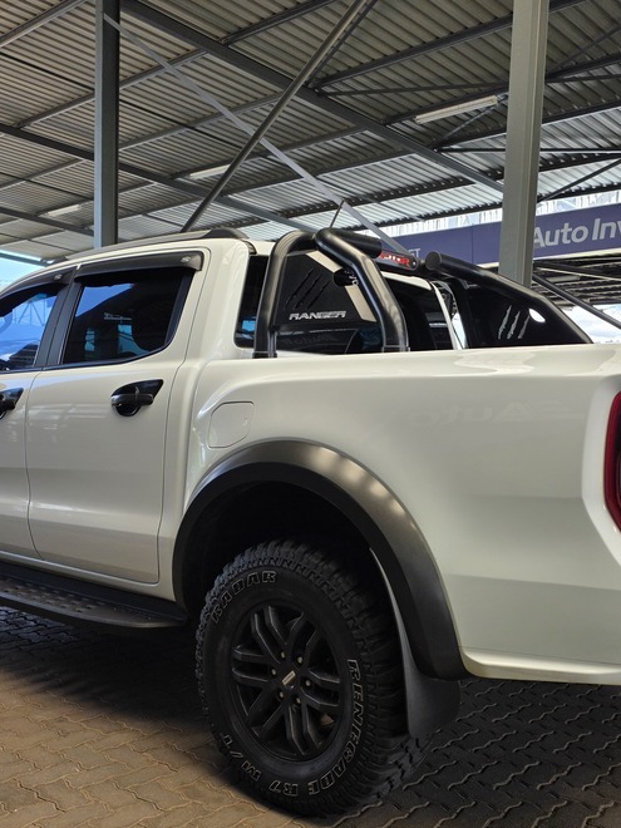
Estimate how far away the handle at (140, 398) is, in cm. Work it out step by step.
Endpoints: (113, 410), (161, 380)
Physical span ≈ 19.2 cm
Span in the image = sqrt((161 - 113)^2 + (410 - 380)^2) = 57 px
Focal length ≈ 850 px
Depth = focal length * physical span / span in the image = 850 * 19.2 / 57 = 286.3 cm
